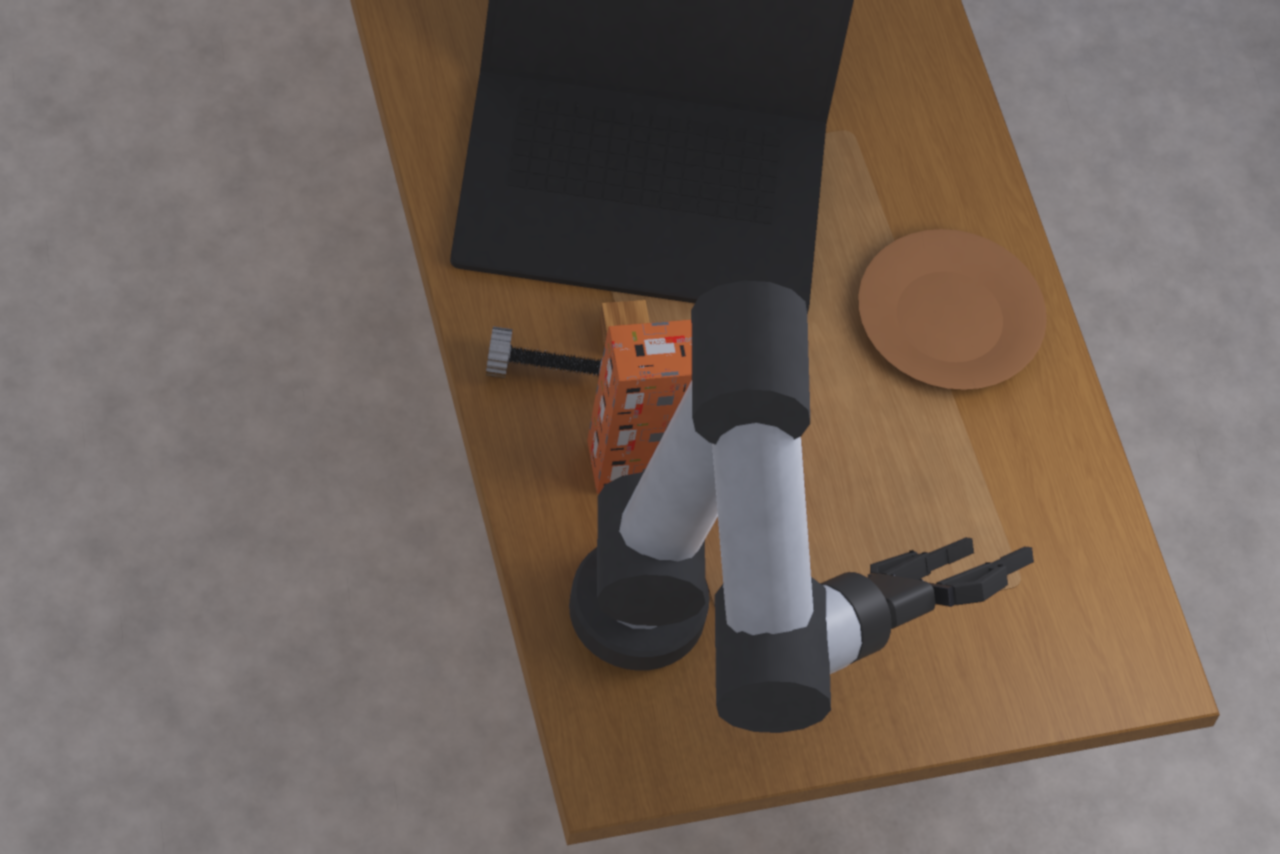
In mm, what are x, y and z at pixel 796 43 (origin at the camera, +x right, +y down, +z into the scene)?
(155, -379, 3507)

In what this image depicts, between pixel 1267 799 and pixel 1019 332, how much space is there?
30.14 inches

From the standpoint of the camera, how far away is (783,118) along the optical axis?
3575 millimetres

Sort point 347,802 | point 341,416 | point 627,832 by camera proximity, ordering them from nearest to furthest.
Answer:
point 627,832 < point 347,802 < point 341,416

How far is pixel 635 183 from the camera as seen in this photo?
3.513 m

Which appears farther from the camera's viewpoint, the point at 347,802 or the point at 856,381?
the point at 347,802

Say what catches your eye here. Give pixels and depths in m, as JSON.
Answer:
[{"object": "plate", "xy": [952, 309], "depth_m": 3.487}, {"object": "bolt", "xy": [510, 354], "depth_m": 3.375}]

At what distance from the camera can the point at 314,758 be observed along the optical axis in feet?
12.615

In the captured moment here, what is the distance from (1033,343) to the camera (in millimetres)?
3460

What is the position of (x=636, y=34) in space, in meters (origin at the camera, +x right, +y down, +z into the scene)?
(-0.003, -0.389, 3.515)

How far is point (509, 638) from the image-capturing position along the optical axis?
3946mm

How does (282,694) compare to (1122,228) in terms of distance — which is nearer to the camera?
(282,694)

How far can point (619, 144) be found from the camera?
3.535 metres

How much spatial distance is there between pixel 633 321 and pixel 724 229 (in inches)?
6.14

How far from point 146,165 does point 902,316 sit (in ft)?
3.754

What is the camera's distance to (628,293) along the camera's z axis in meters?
3.457

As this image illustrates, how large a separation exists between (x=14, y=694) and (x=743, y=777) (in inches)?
39.51

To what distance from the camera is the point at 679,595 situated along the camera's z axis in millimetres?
3145
